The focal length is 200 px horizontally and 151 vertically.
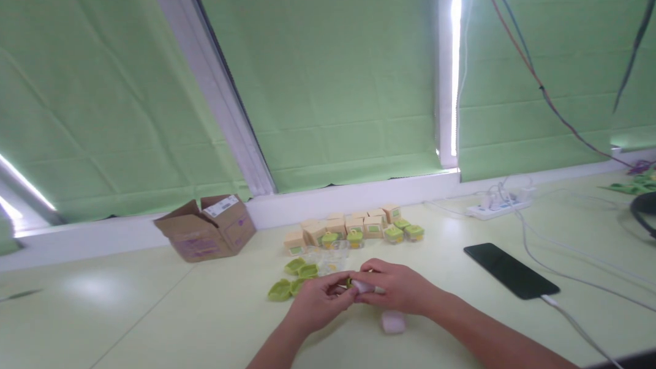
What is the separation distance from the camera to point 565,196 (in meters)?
0.53

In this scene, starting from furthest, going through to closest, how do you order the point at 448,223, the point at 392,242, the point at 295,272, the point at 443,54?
the point at 443,54 > the point at 448,223 > the point at 392,242 > the point at 295,272

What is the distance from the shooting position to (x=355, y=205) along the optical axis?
0.80m

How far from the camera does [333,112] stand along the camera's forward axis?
0.77 meters

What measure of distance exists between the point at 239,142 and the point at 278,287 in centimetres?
62.1

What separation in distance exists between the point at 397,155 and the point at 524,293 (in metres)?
0.67

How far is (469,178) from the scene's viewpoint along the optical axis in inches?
28.39

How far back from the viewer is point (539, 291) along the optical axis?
0.28m

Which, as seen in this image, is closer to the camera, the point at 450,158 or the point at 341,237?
the point at 341,237

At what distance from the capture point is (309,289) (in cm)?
29.3

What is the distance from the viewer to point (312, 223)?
65.5 centimetres

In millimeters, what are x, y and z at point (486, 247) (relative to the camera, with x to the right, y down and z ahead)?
(374, 199, 413)

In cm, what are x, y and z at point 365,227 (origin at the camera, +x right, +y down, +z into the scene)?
(10.9, 16.7, 56.1)

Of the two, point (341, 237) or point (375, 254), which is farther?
point (341, 237)

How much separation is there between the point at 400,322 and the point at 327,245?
1.034ft

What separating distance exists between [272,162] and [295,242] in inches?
16.95

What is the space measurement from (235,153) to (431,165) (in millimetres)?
764

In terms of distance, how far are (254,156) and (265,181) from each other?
0.12 metres

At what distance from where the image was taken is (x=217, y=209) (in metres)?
0.65

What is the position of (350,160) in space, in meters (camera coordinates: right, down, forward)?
(0.097, -0.130, 0.816)

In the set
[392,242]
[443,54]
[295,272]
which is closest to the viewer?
[295,272]

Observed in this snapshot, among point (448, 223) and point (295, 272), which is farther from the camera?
point (448, 223)

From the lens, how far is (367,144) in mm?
801
